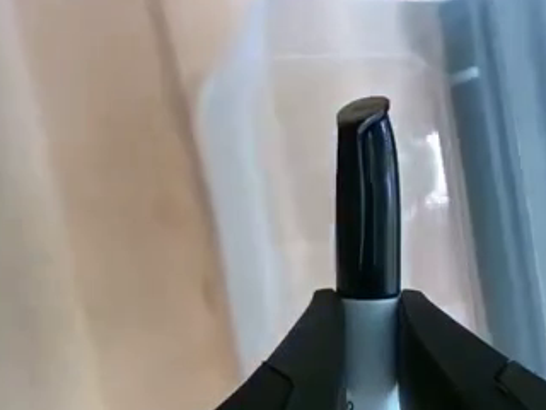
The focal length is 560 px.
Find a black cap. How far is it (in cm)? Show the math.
Pixel: (364, 214)
Edges: (368, 98), (368, 298)
Apparent size = 298 - 98 = 200 px
Physical size ≈ 3.7 cm
Distance from the camera = focal length * physical size / apparent size = 560 * 3.7 / 200 = 10.4 cm
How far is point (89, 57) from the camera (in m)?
0.20
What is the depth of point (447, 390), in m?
0.07
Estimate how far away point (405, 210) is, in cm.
27.0
